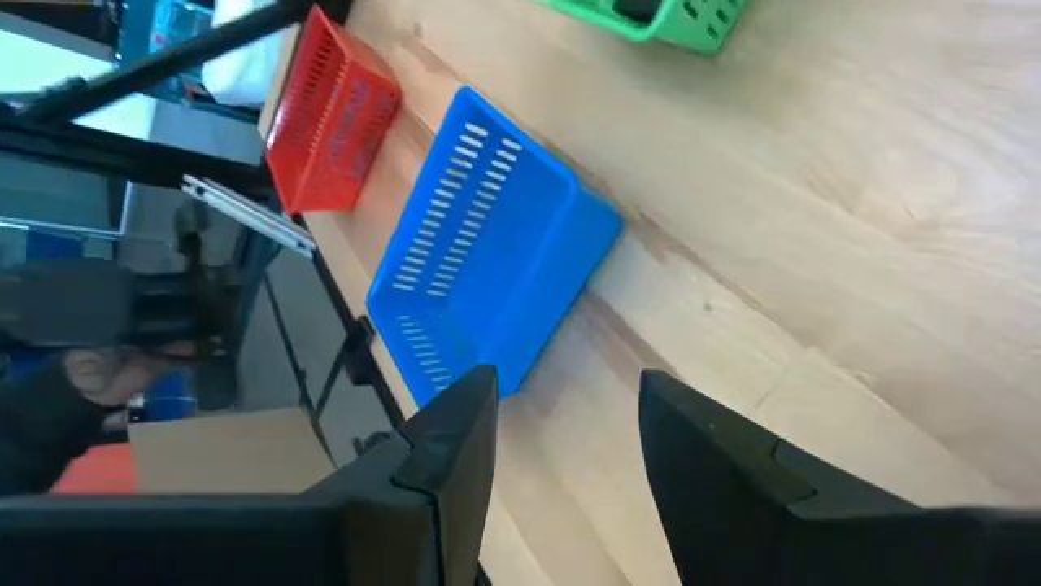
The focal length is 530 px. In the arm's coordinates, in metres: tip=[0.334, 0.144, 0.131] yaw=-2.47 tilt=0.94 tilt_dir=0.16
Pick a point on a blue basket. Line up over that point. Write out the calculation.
Blue basket: pixel (508, 230)
Going straight down, the gripper lands at: (826, 358)
Gap right in the image: about -0.176 m
Gap up in the image: about 0.070 m
Image right, in the arm's axes = (cos(yaw), sin(yaw)) = (cos(-2.47), sin(-2.47)) = (-0.783, -0.622)
Image up, in the arm's axes = (-sin(yaw), cos(yaw)) = (0.622, -0.783)
Move = gap right * image right + gap up * image up = -0.176 * (-0.783, -0.622) + 0.070 * (0.622, -0.783) = (0.181, 0.055) m
Goal = tip + move = (0.334, 0.144) + (0.181, 0.055) = (0.515, 0.199) m
Length of the move = sqrt(0.181^2 + 0.055^2) = 0.189 m
Lined up before the move (within 0.02 m)? 0.189 >= 0.02, so no
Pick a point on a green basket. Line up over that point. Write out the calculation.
Green basket: pixel (692, 23)
Going straight down, the gripper lands at: (826, 358)
Gap right in the image: about -0.034 m
Gap up in the image: about 0.131 m
Image right, in the arm's axes = (cos(yaw), sin(yaw)) = (cos(-2.47), sin(-2.47)) = (-0.783, -0.622)
Image up, in the arm's axes = (-sin(yaw), cos(yaw)) = (0.622, -0.783)
Move = gap right * image right + gap up * image up = -0.034 * (-0.783, -0.622) + 0.131 * (0.622, -0.783) = (0.108, -0.081) m
Goal = tip + move = (0.334, 0.144) + (0.108, -0.081) = (0.442, 0.063) m
Length of the move = sqrt(0.108^2 + (-0.081)^2) = 0.135 m
Lined up before the move (within 0.02 m)? 0.135 >= 0.02, so no
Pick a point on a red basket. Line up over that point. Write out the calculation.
Red basket: pixel (342, 95)
Going straight down, the gripper lands at: (826, 358)
Gap right in the image: about -0.315 m
Gap up in the image: about 0.187 m
Image right, in the arm's axes = (cos(yaw), sin(yaw)) = (cos(-2.47), sin(-2.47)) = (-0.783, -0.622)
Image up, in the arm's axes = (-sin(yaw), cos(yaw)) = (0.622, -0.783)
Move = gap right * image right + gap up * image up = -0.315 * (-0.783, -0.622) + 0.187 * (0.622, -0.783) = (0.363, 0.050) m
Goal = tip + move = (0.334, 0.144) + (0.363, 0.050) = (0.697, 0.194) m
Length of the move = sqrt(0.363^2 + 0.050^2) = 0.366 m
Lined up before the move (within 0.02 m)? 0.366 >= 0.02, so no
